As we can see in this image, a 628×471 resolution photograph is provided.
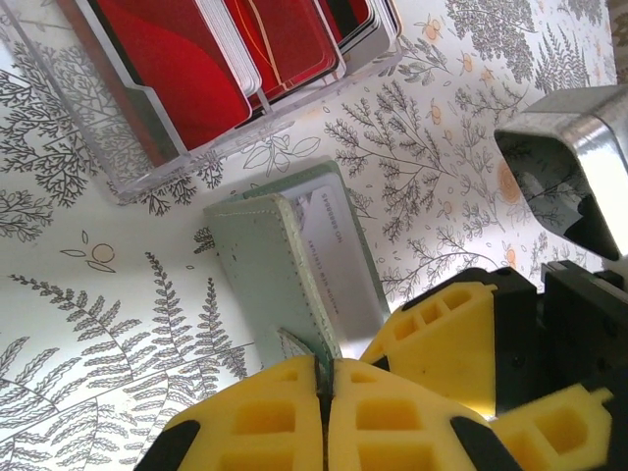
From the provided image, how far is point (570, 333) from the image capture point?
134 mm

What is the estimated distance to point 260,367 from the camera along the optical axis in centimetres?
17.9

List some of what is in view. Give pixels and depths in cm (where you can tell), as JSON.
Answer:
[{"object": "clear tray", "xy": [128, 167]}, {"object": "card holder", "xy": [271, 269], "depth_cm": 12.0}]

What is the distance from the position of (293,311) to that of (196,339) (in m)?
0.070

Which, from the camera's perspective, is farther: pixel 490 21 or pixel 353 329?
pixel 490 21

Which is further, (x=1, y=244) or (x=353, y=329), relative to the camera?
(x=353, y=329)

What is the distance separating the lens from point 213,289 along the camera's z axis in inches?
6.65

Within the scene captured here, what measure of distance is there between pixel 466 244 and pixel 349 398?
24.3 cm

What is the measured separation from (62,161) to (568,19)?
0.543m

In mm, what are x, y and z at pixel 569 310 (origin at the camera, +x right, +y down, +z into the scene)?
(88, 26, 132)

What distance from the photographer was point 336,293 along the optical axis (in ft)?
0.634

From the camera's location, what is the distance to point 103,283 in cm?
14.3

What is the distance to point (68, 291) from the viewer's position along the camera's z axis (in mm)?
137

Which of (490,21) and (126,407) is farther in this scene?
(490,21)

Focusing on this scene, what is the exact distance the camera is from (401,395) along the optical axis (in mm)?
69

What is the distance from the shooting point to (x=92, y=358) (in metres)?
0.140

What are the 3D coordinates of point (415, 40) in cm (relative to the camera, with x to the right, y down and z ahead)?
(6.9, -13.8, 26.8)

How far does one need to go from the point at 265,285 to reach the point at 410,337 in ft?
0.199
